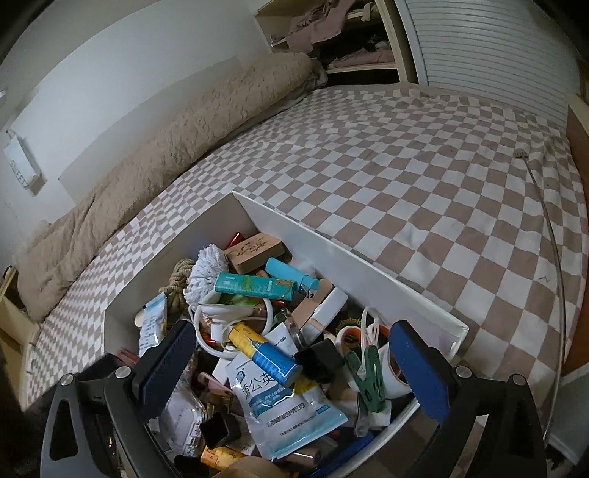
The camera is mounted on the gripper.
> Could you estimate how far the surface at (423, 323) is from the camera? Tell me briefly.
0.122 m from the camera.
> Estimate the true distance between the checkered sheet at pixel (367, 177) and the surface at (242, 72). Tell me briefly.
I get 1.040 m.
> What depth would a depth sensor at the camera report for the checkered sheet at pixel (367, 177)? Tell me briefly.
Its depth is about 0.396 m.
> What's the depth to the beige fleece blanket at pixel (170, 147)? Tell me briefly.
I'd estimate 0.768 m.
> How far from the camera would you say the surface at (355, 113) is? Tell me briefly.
Depth: 0.643 m.
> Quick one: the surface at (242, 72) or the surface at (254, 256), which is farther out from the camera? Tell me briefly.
The surface at (242, 72) sits farther back.
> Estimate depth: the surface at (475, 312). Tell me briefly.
0.171 m, roughly.
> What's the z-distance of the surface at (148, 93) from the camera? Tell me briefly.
Maybe 0.831 m.
